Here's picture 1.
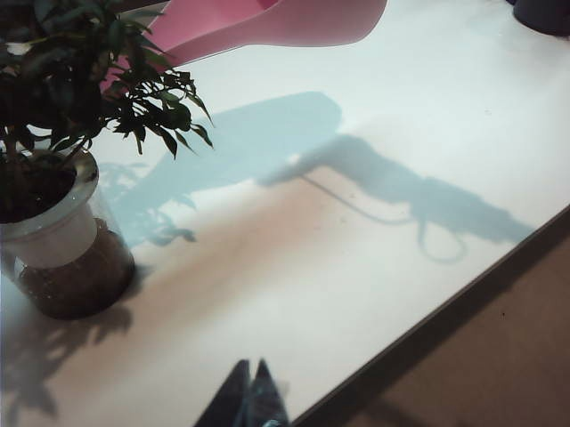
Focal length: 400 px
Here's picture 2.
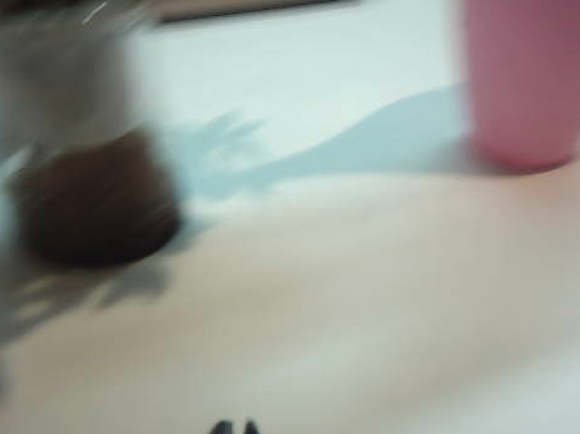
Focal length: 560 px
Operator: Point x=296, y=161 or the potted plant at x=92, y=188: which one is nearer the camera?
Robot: The potted plant at x=92, y=188.
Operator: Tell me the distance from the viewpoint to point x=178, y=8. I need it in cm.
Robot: 70.2 cm.
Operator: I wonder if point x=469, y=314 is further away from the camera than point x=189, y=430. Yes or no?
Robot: Yes.
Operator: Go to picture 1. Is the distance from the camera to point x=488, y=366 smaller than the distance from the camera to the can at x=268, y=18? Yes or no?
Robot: No.
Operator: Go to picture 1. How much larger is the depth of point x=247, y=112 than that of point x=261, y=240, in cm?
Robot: 15.3 cm.
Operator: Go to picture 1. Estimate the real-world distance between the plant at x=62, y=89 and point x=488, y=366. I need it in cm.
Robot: 120.0 cm.
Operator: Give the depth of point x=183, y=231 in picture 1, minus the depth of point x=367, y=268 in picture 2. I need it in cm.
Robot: 15.3 cm.
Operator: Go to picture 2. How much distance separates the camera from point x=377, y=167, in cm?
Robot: 39.3 cm.
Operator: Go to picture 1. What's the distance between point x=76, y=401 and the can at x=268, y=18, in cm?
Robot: 37.1 cm.
